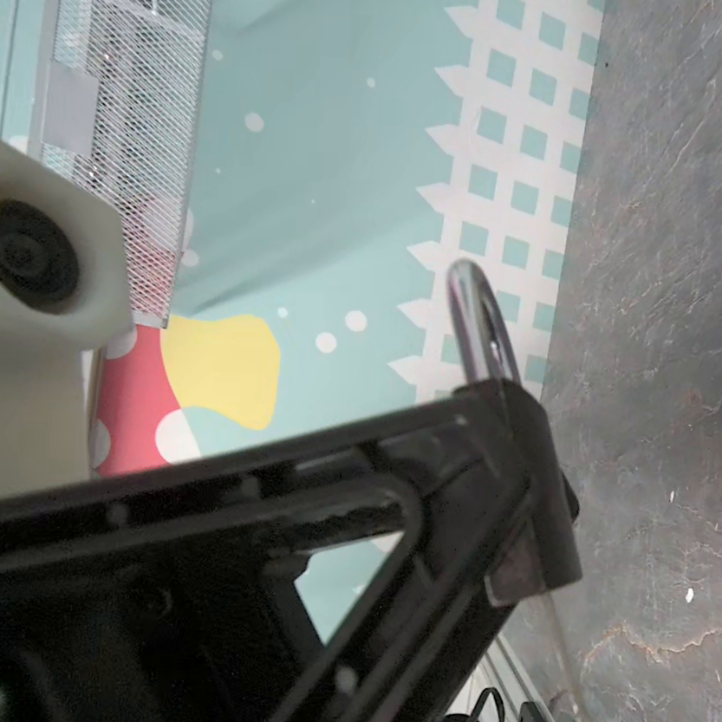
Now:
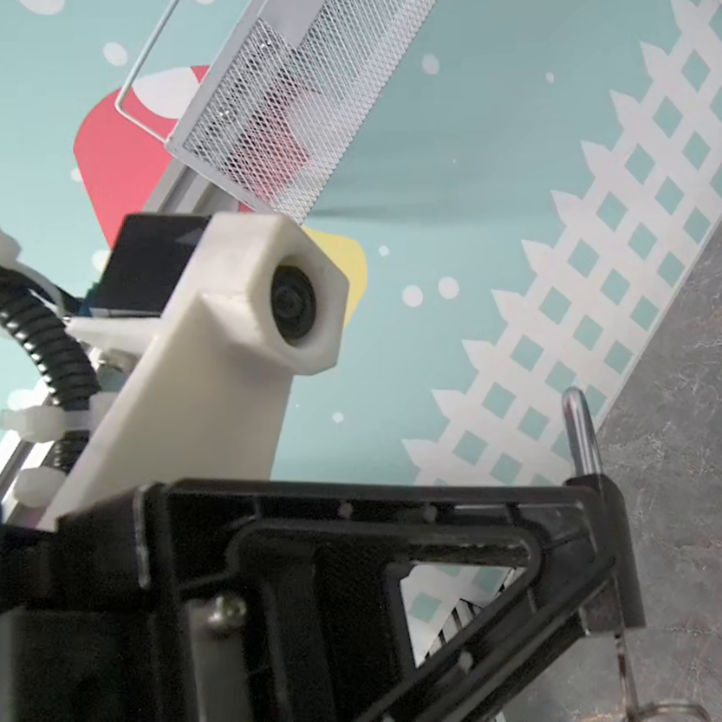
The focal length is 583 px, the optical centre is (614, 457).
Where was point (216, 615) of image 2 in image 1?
moved
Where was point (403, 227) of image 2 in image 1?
[290, 282]
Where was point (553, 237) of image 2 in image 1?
[436, 231]
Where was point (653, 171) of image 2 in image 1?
[507, 125]
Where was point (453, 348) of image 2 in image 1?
[383, 374]
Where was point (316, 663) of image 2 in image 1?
moved
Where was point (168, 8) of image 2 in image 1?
hidden
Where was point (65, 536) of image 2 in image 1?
moved
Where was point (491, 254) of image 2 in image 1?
[382, 272]
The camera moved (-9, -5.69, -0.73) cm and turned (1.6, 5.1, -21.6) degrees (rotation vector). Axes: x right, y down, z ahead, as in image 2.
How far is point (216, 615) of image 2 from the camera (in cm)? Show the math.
Same point in image 1: it moved, so can't triangulate
Estimated depth ≈ 9.8 cm
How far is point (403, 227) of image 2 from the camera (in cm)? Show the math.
Same point in image 1: (290, 282)
Lens distortion: small, but non-square pixels can throw off triangulation
Estimated depth ≈ 58.4 cm
